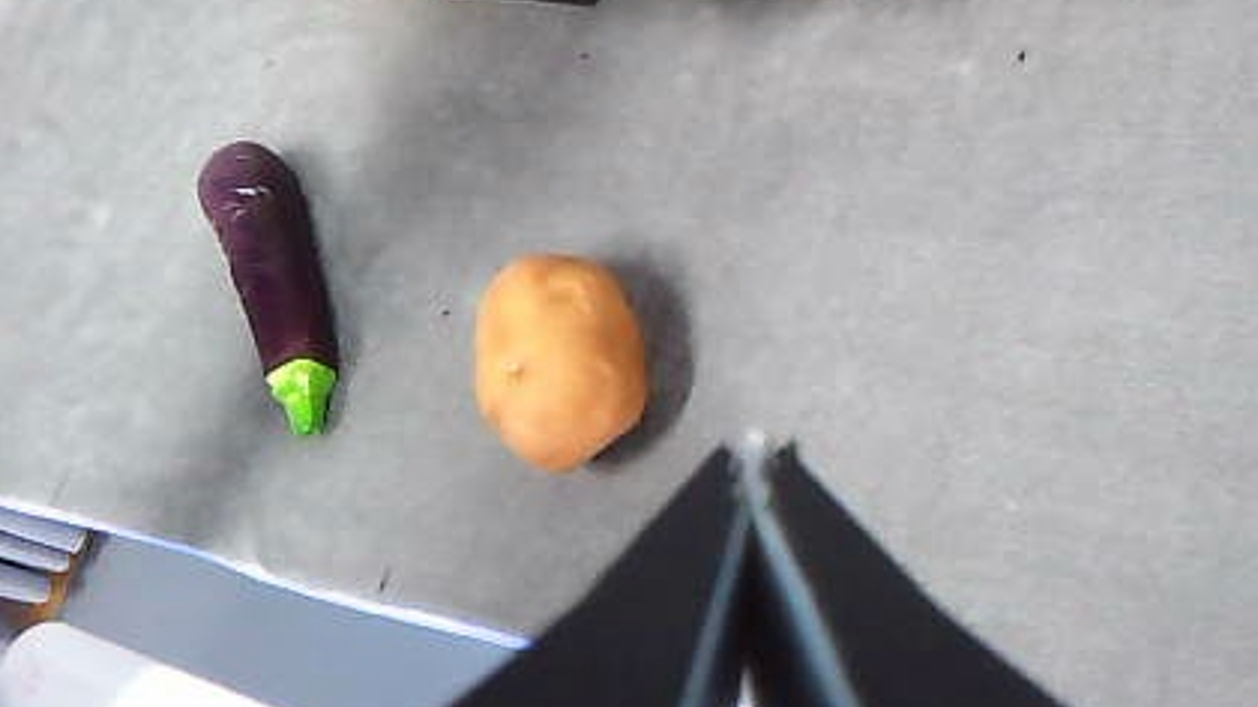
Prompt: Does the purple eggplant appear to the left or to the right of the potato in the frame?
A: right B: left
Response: B

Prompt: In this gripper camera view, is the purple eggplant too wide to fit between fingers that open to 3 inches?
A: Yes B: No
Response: B

